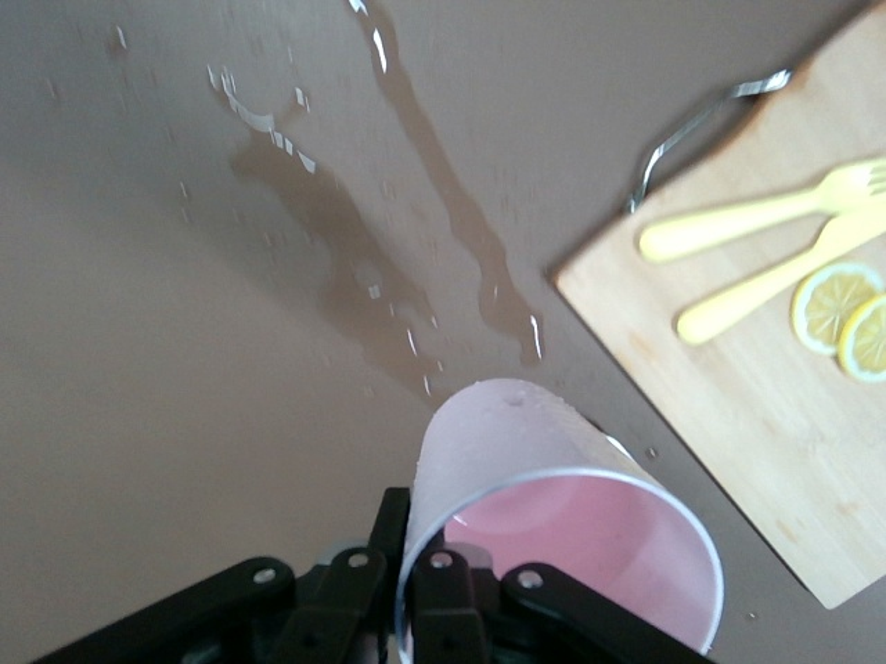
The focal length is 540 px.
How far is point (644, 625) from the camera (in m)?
0.099
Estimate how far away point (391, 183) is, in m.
0.321
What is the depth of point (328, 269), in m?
0.334
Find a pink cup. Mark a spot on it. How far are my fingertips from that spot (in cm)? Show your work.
Where the fingertips would meet: pixel (413, 540), depth ≈ 16.4 cm
Pink cup: pixel (518, 480), depth ≈ 12.0 cm
Ahead = object depth − fingertip depth = 12.0 − 16.4 = -4.4 cm
Right of the fingertips ≈ 2.6 cm
Down from the fingertips ≈ -3.0 cm
Total distance = √(ahead² + right² + down²) = √((-4.4)² + 2.6² + (-3.0)²) = 5.9 cm
